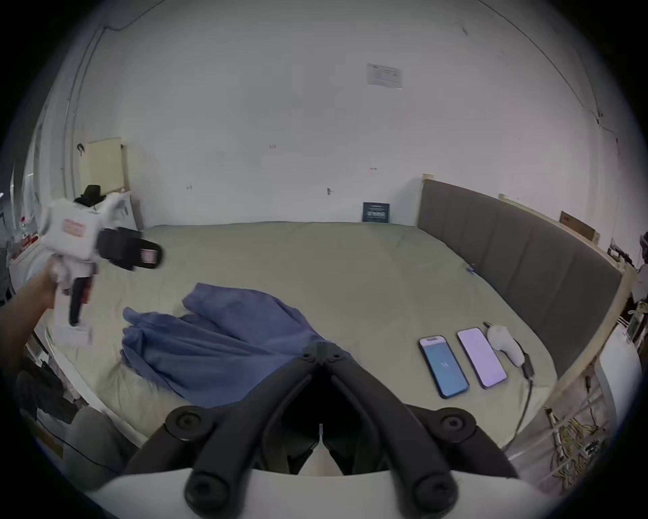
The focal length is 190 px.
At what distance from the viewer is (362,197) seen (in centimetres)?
113.5

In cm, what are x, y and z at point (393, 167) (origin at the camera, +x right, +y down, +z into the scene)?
(42.1, -56.7, 104.5)

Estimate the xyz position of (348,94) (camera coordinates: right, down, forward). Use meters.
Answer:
(0.140, -0.960, 0.836)

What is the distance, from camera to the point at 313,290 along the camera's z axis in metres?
0.529

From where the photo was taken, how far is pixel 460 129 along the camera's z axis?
0.883 m

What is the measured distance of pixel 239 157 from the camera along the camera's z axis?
99.5 cm

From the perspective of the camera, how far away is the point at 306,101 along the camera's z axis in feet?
2.805

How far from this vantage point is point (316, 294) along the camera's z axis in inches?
20.36

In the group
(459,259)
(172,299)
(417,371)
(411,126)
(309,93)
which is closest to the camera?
(417,371)

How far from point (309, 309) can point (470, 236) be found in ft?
2.158

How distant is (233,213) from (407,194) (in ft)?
3.741

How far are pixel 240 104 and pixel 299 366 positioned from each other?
4.361 feet

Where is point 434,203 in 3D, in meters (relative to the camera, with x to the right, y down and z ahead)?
(0.585, -0.296, 0.883)

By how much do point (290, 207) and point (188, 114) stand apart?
39.19 inches

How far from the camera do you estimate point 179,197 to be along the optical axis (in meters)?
1.078

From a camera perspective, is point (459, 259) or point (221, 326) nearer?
point (221, 326)

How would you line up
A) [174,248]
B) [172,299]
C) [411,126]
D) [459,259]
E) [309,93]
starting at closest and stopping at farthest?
[172,299]
[459,259]
[174,248]
[309,93]
[411,126]

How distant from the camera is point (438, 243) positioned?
789mm

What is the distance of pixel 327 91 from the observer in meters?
0.826

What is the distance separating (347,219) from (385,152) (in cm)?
48.7

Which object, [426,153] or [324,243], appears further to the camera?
[426,153]

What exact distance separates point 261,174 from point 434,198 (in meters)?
1.004

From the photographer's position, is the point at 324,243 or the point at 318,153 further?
the point at 318,153
